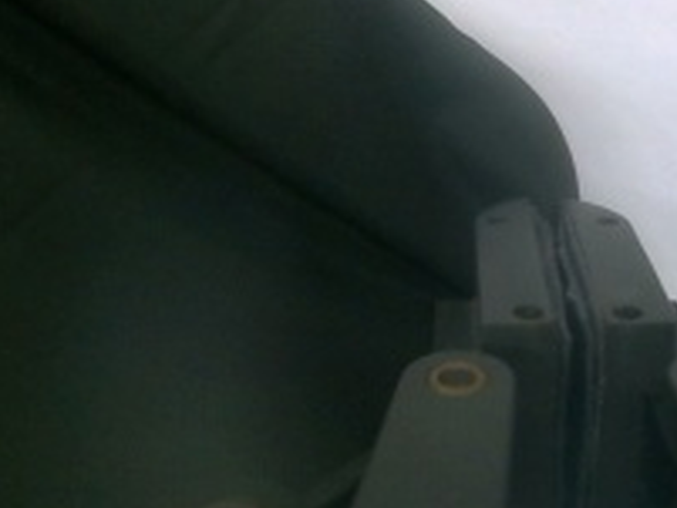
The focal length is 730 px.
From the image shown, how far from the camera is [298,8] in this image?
0.172 meters

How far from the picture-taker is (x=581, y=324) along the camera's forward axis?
79 millimetres

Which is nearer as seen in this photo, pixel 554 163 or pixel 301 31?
pixel 554 163

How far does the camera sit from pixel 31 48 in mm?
186

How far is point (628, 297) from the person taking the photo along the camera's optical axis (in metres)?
0.078

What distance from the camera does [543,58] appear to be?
0.149m

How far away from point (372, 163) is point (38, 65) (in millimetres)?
86

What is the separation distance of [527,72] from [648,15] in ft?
0.100

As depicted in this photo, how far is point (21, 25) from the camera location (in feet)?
0.617

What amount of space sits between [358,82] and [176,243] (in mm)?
51

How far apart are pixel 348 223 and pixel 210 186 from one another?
1.32 inches

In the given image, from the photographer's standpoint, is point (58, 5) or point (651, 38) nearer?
point (651, 38)

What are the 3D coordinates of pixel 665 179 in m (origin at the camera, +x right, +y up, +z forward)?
(0.063, 0.014, 0.133)

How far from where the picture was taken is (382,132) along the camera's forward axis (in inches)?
6.04

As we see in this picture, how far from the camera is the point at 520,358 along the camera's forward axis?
77 millimetres

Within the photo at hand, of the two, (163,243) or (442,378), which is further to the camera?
(163,243)

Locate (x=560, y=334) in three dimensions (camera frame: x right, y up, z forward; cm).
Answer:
(2.4, -0.9, 7.7)

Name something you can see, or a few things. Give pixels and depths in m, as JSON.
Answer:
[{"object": "garment", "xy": [102, 250], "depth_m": 0.158}]
